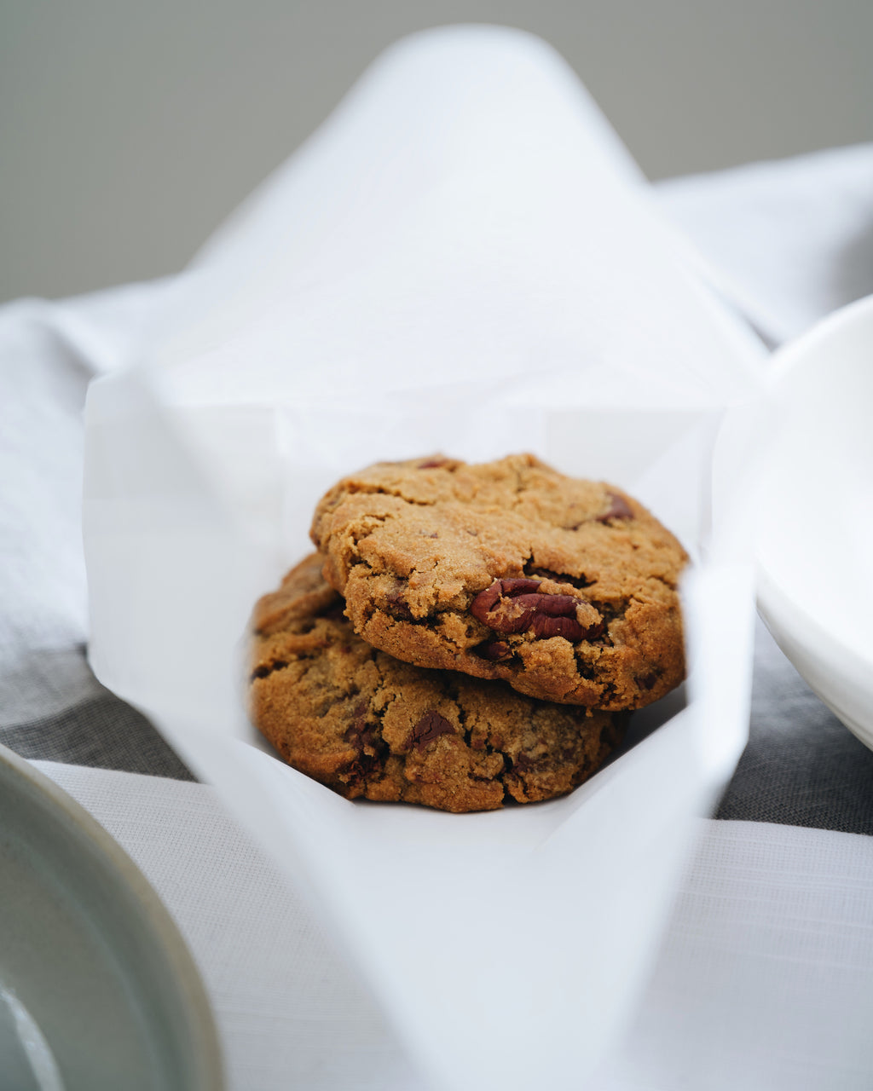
(1) Say the depth of the cookie at (404,715). No need to be exact.
Solution: 315mm
(2) What's the distance from my viewpoint to the pecan piece on cookie at (530,611)? No need to be exact.
Solution: 309mm
(3) What is the true length of the cookie at (404,715), not its size in pixels? No need to be exact.
Solution: 74mm
